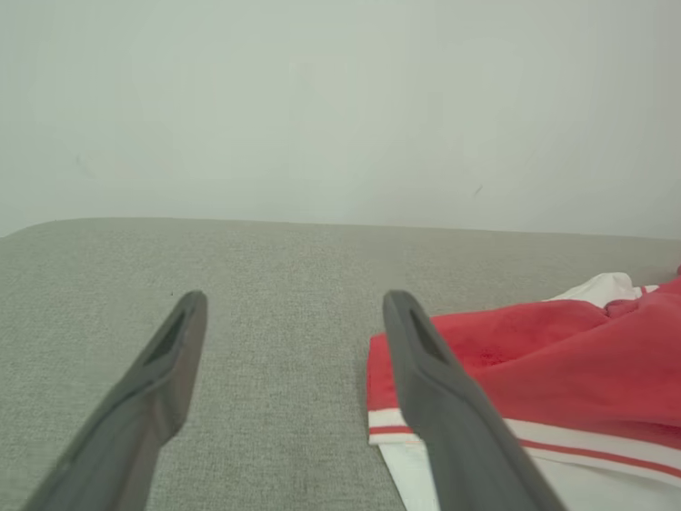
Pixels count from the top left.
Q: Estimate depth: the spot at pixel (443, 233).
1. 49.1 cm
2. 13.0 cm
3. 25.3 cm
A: 1
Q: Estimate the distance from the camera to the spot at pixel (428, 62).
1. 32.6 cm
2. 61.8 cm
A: 2
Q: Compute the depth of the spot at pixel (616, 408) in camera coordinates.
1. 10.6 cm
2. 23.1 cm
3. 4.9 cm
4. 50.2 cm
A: 2
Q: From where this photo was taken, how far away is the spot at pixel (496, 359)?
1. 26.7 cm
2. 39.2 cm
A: 1
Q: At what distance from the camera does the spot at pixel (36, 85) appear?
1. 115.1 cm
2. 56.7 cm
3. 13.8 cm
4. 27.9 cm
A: 2
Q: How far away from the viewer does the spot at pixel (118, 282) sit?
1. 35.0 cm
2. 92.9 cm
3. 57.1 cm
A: 1
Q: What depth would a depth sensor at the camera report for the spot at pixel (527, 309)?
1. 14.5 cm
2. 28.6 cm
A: 2
